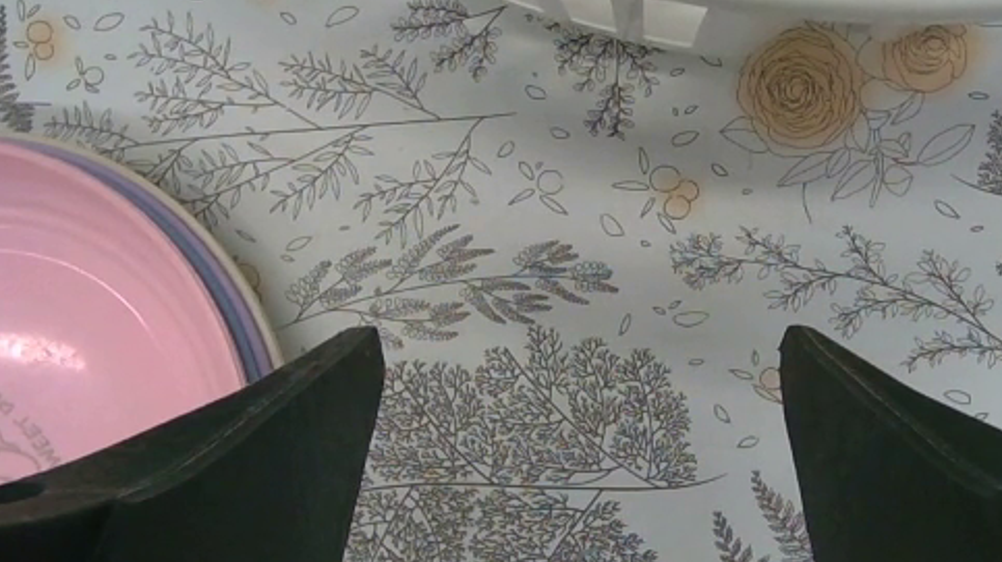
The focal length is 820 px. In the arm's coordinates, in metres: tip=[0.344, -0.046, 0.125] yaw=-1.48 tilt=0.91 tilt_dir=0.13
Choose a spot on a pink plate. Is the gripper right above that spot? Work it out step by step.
Pink plate: at (75, 334)
Where the gripper would land: (601, 312)
Error right in the picture ≈ -0.155 m
Error up in the picture ≈ -0.006 m
Picture right, in the arm's axes = (cos(yaw), sin(yaw)) = (cos(-1.48), sin(-1.48)) = (0.091, -0.996)
Picture up, in the arm's axes = (-sin(yaw), cos(yaw)) = (0.996, 0.091)
Move = error right * picture right + error up * picture up = -0.155 * (0.091, -0.996) + (-0.006) * (0.996, 0.091) = (-0.020, 0.154) m
Target = tip + move = (0.344, -0.046) + (-0.020, 0.154) = (0.324, 0.108) m
Distance to move = sqrt((-0.020)^2 + 0.154^2) = 0.155 m
Lined up (within 0.02 m)? 0.155 >= 0.02, so no
